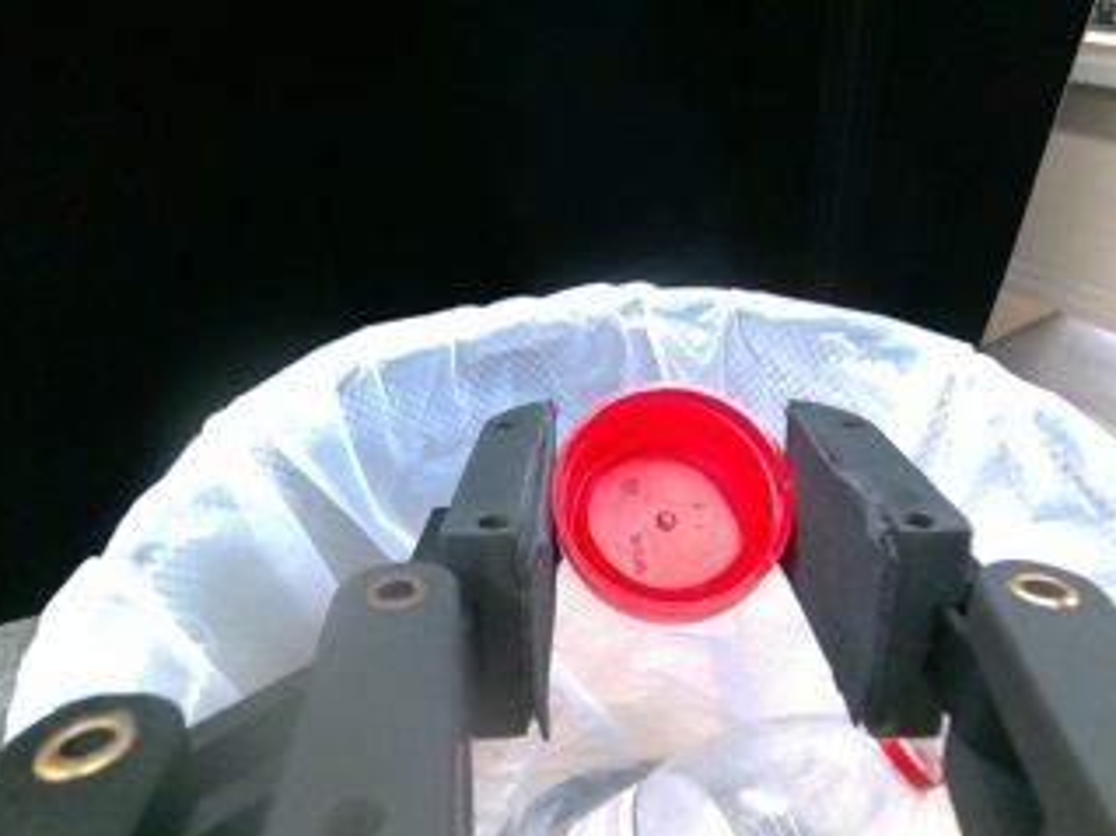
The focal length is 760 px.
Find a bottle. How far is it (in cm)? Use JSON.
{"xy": [792, 778], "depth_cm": 25.5}
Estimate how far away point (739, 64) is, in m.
1.214
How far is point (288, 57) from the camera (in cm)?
87.2
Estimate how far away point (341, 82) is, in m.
0.913
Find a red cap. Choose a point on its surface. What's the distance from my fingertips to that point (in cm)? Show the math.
Where the fingertips would meet: at (664, 463), depth: about 11.2 cm
Red cap: at (673, 501), depth: about 11.1 cm
Forward = object depth - fingertip depth = 11.1 - 11.2 = -0.1 cm
Right of the fingertips: about 0.1 cm
Down from the fingertips: about 0.6 cm
Total distance = sqrt(forward^2 + right^2 + down^2) = sqrt((-0.1)^2 + 0.1^2 + 0.6^2) = 0.6 cm
